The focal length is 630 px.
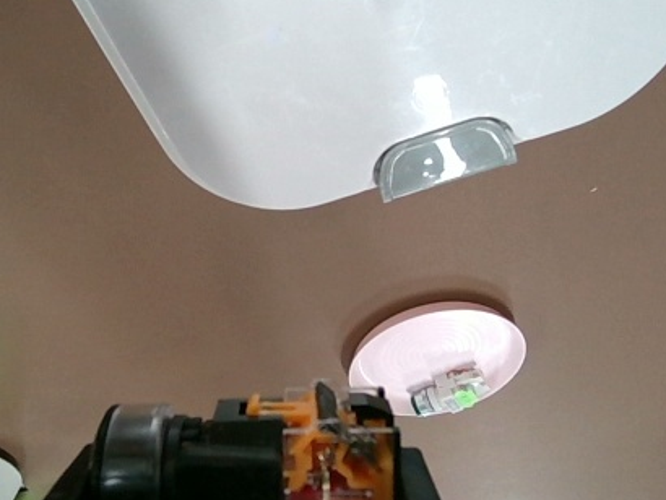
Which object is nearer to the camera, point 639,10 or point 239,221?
point 639,10

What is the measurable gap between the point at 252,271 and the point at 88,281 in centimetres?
14.2

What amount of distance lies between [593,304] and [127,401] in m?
0.50

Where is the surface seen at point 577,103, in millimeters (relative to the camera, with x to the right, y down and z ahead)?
(107, -64, 283)

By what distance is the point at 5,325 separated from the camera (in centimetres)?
55.7

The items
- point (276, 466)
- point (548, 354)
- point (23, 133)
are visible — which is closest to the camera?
point (276, 466)

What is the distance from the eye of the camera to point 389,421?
149mm

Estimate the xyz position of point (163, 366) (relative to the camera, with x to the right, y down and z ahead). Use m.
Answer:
(-0.173, 0.118, 0.629)

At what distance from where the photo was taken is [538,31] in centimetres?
25.7

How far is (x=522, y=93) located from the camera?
0.28 m

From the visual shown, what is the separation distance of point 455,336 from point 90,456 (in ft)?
1.76

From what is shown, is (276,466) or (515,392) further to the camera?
(515,392)

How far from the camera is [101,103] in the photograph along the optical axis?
0.42 meters

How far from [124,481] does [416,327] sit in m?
0.51

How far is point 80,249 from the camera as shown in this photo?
505 mm

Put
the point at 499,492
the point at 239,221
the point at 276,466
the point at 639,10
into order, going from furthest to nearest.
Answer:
the point at 499,492 > the point at 239,221 > the point at 639,10 > the point at 276,466

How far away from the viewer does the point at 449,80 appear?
0.877 ft

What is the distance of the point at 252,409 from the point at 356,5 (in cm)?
16.3

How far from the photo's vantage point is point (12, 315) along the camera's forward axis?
550 mm

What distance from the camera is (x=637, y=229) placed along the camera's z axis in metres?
0.58

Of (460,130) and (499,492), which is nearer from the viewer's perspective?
(460,130)

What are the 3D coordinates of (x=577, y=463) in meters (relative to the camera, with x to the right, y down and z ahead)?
(0.345, 0.303, 0.909)

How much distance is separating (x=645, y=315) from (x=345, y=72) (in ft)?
1.79
